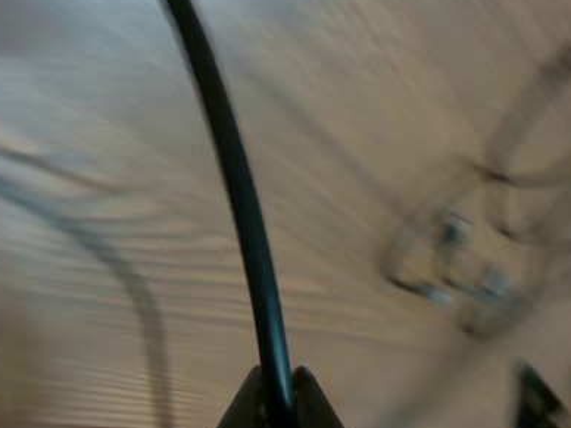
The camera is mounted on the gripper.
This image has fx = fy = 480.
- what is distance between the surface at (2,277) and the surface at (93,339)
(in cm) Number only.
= 7.7
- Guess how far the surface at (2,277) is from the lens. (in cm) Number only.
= 24.6
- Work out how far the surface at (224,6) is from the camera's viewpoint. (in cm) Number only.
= 22.0
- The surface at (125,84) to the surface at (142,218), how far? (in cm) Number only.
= 7.8
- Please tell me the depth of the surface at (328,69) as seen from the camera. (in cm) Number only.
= 26.8
